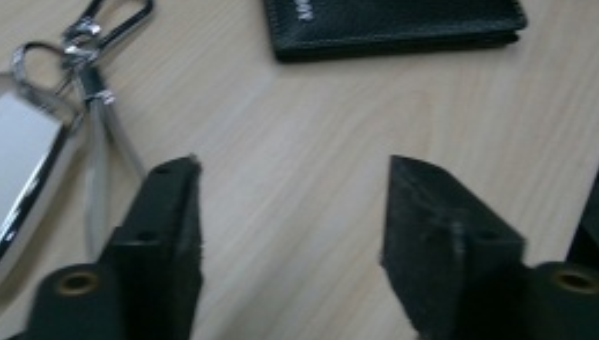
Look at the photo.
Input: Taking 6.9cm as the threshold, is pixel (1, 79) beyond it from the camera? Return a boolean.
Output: true
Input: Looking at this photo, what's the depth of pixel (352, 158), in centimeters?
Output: It's about 16.8cm away.
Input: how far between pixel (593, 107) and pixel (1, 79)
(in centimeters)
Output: It comes to 20.7cm.
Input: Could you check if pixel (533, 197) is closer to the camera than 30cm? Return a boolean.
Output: true
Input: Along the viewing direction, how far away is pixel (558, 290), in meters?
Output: 0.068m from the camera.
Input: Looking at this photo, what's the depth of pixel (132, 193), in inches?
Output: The depth is 6.0in.
